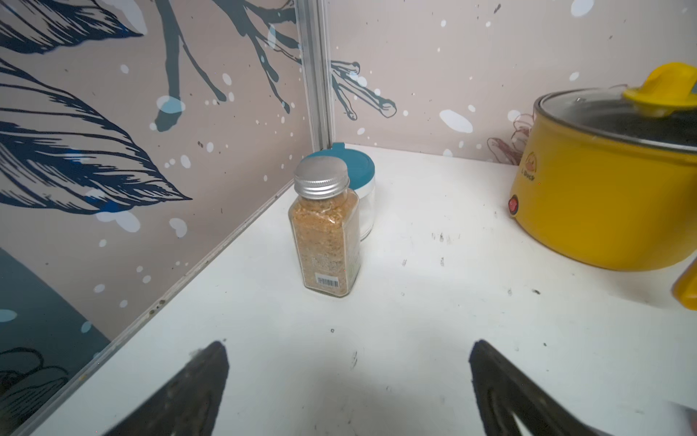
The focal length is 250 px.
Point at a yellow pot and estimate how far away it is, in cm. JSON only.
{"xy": [603, 191], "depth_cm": 20.4}
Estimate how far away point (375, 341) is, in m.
0.199
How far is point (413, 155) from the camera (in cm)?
45.7
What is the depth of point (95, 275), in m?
0.238
